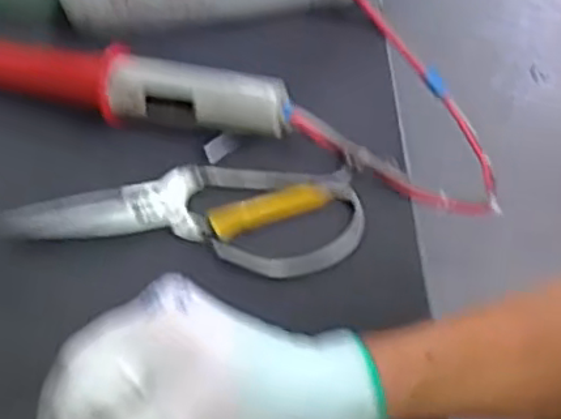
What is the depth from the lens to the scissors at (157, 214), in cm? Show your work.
Edge pixels: (0, 216), (365, 230)
Physical size across the view ≈ 21.4 cm
Size in the image = √((365 − 0)² + (230 − 216)²) = 365 px
Focal length ≈ 750 px
Distance = focal length × physical size / size in the image = 750 × 21.4 / 365 = 44.0 cm
